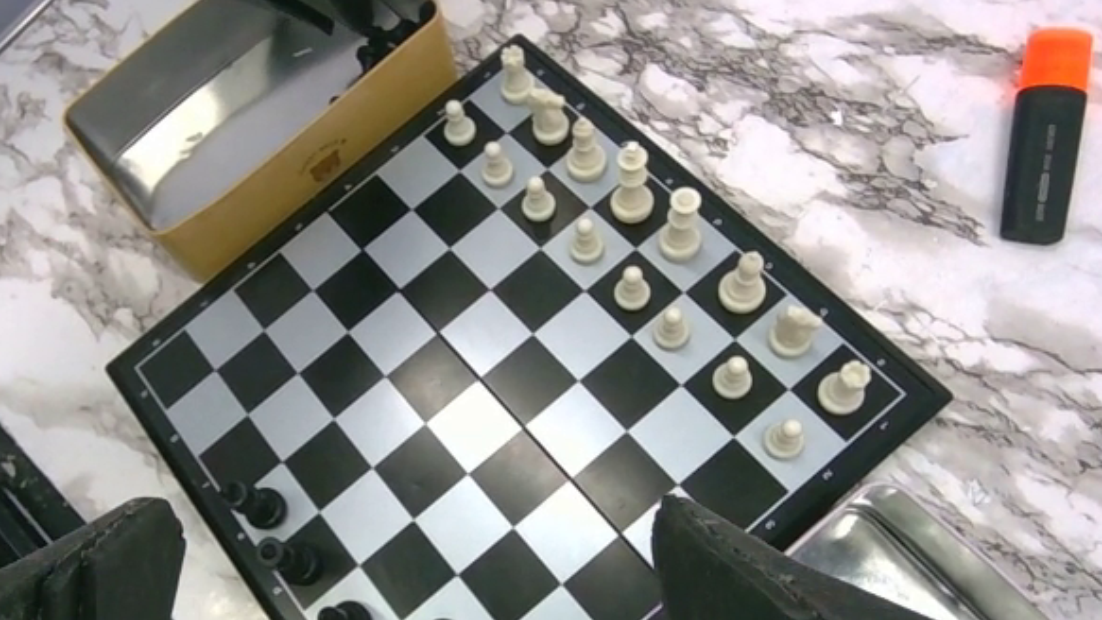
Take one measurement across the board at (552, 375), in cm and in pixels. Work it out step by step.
Real span ≈ 28.0 cm
Edge pixels: (265, 608), (744, 220)
Apparent span = sqrt((744 - 265)^2 + (608 - 220)^2) = 616 px
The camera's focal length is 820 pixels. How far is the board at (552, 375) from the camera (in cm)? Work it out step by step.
Distance = focal length * real span / apparent span = 820 * 28.0 / 616 = 37.3 cm
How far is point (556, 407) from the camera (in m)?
0.37
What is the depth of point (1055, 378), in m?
0.34
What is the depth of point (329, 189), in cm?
43.1
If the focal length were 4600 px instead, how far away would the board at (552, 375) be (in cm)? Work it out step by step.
Distance = focal length * real span / apparent span = 4600 * 28.0 / 616 = 209.1 cm
